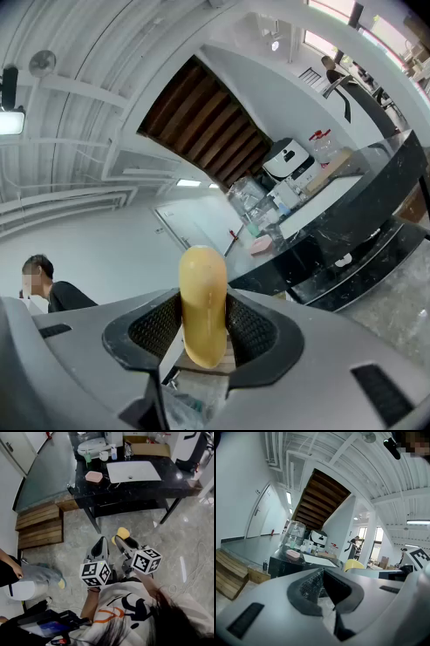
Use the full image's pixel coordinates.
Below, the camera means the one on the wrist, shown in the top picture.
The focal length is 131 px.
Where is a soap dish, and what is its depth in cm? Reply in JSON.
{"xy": [257, 245], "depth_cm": 57.7}
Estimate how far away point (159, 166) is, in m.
2.579
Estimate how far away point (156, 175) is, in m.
2.496
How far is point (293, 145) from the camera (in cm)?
129.3
